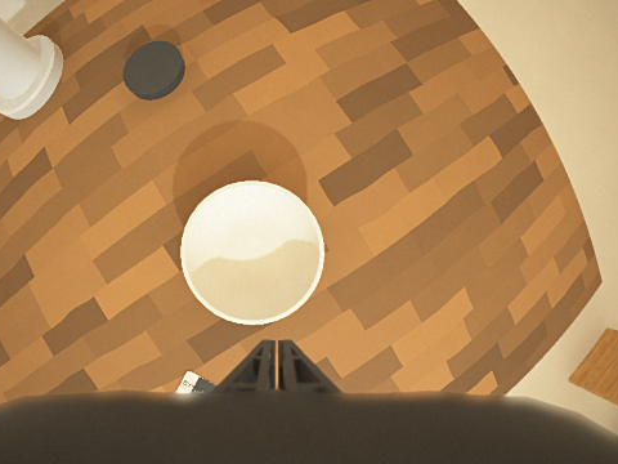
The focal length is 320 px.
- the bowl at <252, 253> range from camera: 9.3 inches
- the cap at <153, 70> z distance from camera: 8.6 inches
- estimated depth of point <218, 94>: 9.4 inches
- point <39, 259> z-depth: 8.6 inches
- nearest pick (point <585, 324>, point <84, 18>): point <84, 18>
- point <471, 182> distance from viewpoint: 10.3 inches
